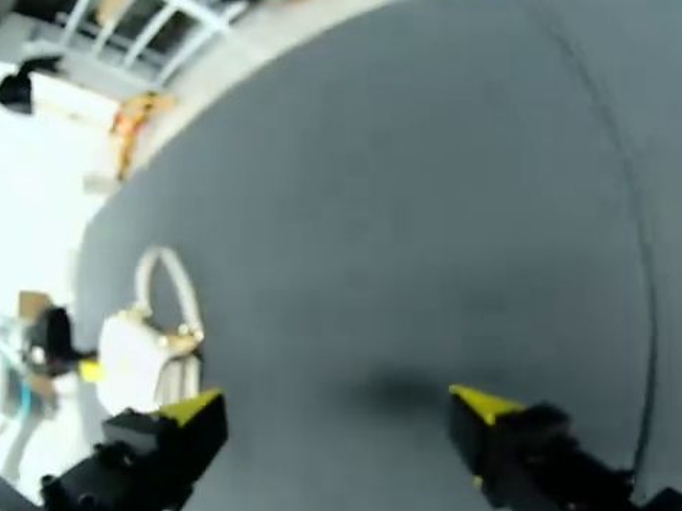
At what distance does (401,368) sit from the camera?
7.01 inches

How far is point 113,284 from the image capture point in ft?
1.552

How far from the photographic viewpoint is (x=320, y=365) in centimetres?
20.8

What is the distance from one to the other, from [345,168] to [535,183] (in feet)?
0.446

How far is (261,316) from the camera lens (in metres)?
0.246

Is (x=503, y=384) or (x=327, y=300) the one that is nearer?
(x=503, y=384)

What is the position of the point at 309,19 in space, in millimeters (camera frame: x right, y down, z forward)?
(-196, -1557, 1584)

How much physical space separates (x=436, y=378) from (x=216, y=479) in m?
0.263

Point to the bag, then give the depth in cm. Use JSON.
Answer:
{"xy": [139, 355], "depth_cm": 26.2}

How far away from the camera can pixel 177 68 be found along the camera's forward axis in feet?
8.801

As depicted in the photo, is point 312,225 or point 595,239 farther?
point 312,225

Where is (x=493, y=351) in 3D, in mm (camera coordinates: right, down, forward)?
(86, 52, 152)

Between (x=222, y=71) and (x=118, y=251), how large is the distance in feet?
7.020

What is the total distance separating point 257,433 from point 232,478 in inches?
3.00

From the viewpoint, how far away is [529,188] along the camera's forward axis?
15.7 centimetres

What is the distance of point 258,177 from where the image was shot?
281 mm

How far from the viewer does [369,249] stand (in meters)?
0.206

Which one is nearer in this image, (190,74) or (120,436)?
(120,436)
